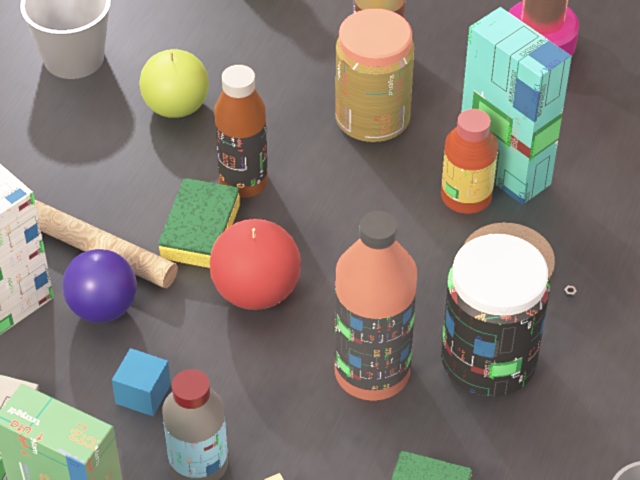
The distance between the lens and the jar at <374, 75> is 1.6m.
The distance from the camera to the bottle at <469, 163> comes out to 1.5m.
The depth at the sponge at <198, 221> is 1.5m.
